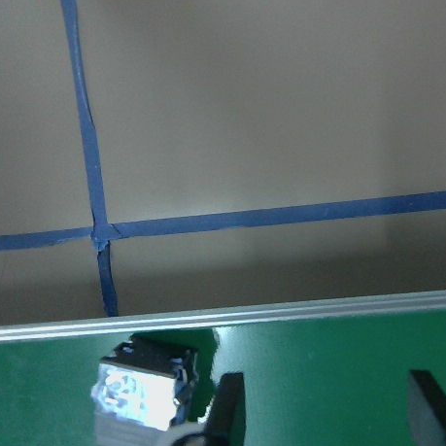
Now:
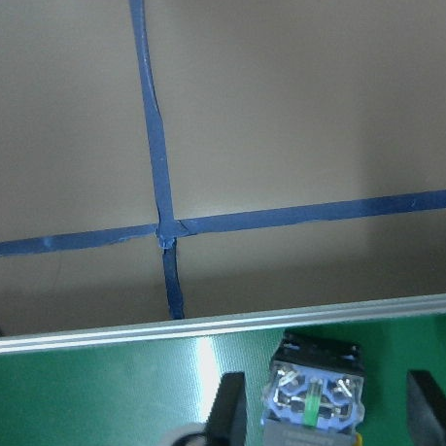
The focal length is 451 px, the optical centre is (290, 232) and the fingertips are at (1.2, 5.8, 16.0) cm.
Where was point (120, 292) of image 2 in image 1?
[59, 290]
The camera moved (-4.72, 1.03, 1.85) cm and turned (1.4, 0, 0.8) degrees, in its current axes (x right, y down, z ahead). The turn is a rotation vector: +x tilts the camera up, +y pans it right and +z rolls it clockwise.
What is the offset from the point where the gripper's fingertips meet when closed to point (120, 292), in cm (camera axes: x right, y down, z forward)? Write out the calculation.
Same point in image 1: (59, 290)
Lens distortion: small
Without the rotation = (59, 290) rotated by (-1.4, 0, -0.8) degrees = (59, 304)
Disparity in x = 59 - 120 = -61 px
Pixels from centre = 59 - 290 = -231 px
Depth = (focal length · move right - pixels from centre · move ahead) / disparity = (451 · (-4.72) - (-231) · 1.85) / (-61) = (-2128.72 - (-427.35)) / (-61) = -1701.37 / (-61) = 27.9 cm
Right of the camera = (x - centre x) · depth / focal length = (120 - 290) · 27.9 / 451 = -10.5 cm
Down from the camera = (y - centre y) · depth / focal length = (292 - 232) · 27.9 / 451 = 3.7 cm
From the fingertips = (right, down, depth) - fingertips = (-10.5, 3.7, 27.9) - (1.2, 5.8, 16.0) = (-11.7, -2.1, 11.9) cm
Between the fingers? no
